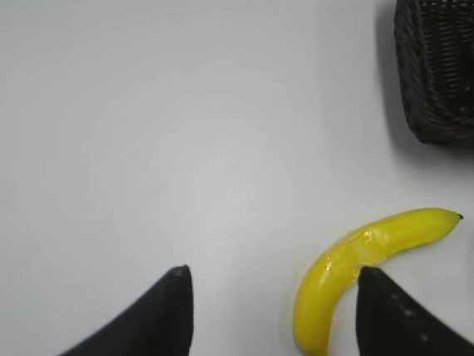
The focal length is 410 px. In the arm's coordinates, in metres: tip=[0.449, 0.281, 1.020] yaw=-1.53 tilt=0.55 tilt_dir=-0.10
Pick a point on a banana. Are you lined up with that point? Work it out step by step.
Banana: pixel (368, 245)
Where the gripper would land: (245, 276)
Gap right in the image ≈ 0.108 m
Gap up in the image ≈ 0.029 m
Image right, in the arm's axes = (cos(yaw), sin(yaw)) = (cos(-1.53), sin(-1.53)) = (0.041, -0.999)
Image up, in the arm's axes = (-sin(yaw), cos(yaw)) = (0.999, 0.041)
Move = gap right * image right + gap up * image up = 0.108 * (0.041, -0.999) + 0.029 * (0.999, 0.041) = (0.033, -0.107) m
Goal = tip + move = (0.449, 0.281) + (0.033, -0.107) = (0.482, 0.174) m
Length of the move = sqrt(0.033^2 + (-0.107)^2) = 0.112 m
Lined up (within 0.02 m)? 0.112 >= 0.02, so no
